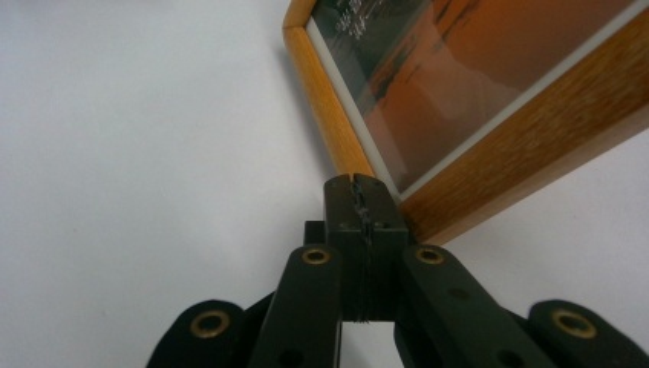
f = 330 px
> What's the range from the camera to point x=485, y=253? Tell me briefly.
Around 12.1 centimetres.
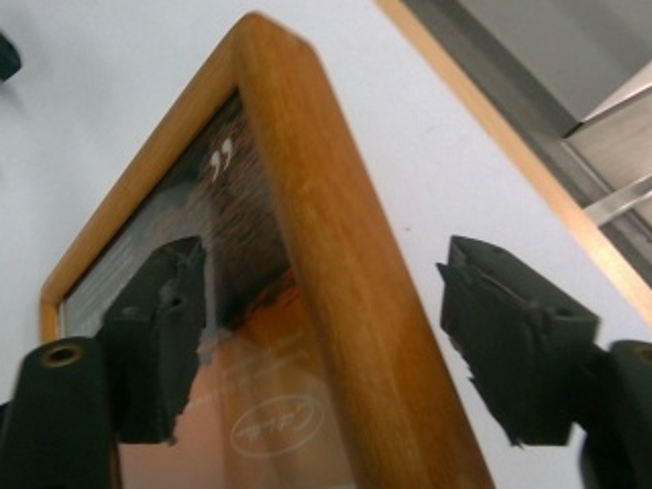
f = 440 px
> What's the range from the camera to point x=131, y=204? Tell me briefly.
Around 14.6 centimetres.
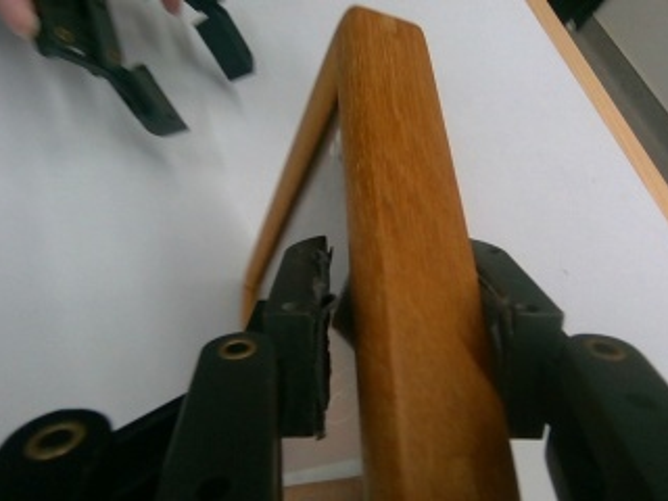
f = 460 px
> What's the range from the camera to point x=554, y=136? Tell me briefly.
Around 37.1 centimetres.
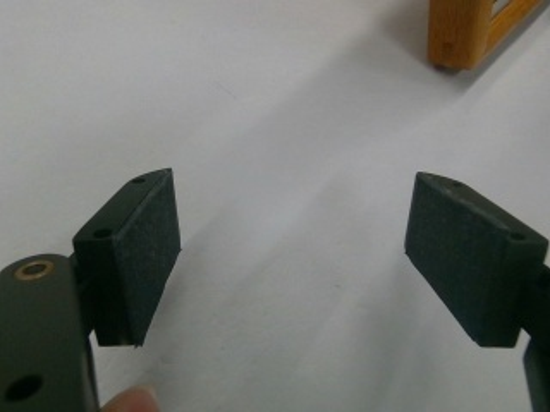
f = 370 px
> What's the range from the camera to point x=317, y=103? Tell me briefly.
Around 15.5 centimetres.
